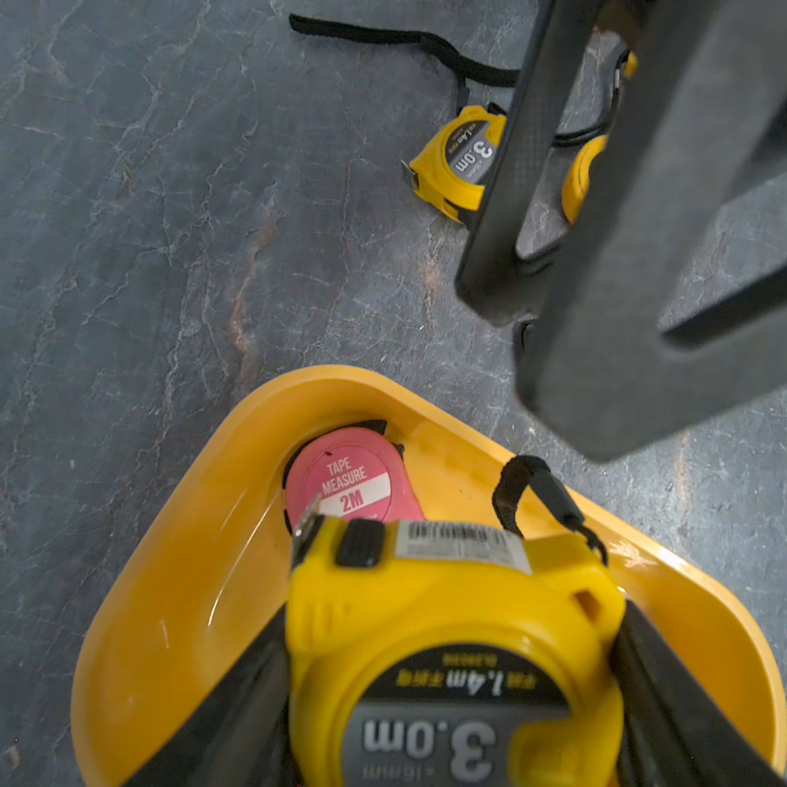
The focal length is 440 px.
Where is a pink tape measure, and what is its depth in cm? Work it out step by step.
Pixel: (348, 468)
Edges: (284, 477), (405, 470)
Apparent size = sqrt((405 - 284)**2 + (477 - 470)**2) = 121 px
Physical size ~ 5.8 cm
Distance from the camera = focal length * physical size / apparent size = 440 * 5.8 / 121 = 21.1 cm
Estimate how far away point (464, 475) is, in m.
0.231
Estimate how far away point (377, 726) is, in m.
0.071
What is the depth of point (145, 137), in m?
0.265
